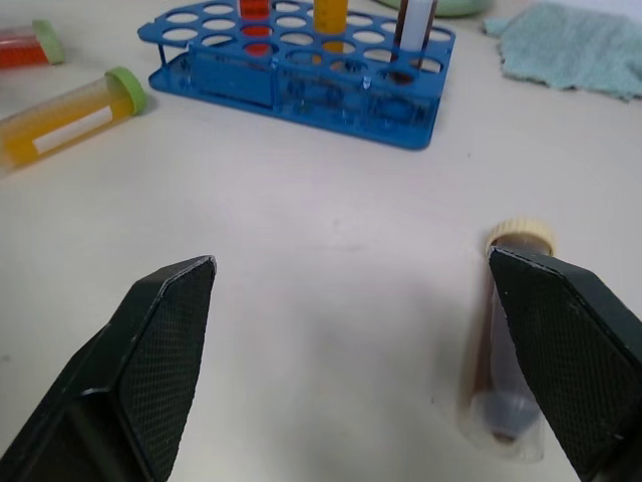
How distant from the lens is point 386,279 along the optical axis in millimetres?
217

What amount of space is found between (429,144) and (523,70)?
180 mm

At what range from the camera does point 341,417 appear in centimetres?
16.7

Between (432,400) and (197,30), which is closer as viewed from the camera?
(432,400)

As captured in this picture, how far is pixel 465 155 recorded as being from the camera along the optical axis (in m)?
0.300

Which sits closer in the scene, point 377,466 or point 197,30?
point 377,466

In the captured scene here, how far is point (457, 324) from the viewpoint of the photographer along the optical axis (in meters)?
0.202

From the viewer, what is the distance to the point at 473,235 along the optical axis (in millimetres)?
245

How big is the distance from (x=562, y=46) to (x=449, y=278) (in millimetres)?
335

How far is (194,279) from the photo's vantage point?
86 millimetres

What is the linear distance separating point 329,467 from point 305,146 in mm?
214

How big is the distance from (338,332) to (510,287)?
113mm

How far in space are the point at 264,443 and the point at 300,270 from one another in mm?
89

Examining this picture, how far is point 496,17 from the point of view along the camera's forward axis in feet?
1.676

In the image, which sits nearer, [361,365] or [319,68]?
[361,365]

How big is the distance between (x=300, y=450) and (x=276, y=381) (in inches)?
1.19

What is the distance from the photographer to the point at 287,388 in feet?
0.568

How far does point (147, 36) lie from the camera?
304 mm

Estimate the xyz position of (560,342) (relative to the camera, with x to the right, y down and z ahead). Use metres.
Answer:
(0.046, 0.019, 0.073)

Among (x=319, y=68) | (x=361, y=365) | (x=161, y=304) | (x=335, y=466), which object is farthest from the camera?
(x=319, y=68)

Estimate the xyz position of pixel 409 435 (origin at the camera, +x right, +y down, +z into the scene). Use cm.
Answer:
(4.0, 8.3, 16.4)

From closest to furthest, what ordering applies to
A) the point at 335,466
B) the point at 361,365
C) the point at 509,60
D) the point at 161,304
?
the point at 161,304 < the point at 335,466 < the point at 361,365 < the point at 509,60

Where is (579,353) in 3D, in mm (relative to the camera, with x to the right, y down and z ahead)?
(46, 20, 67)
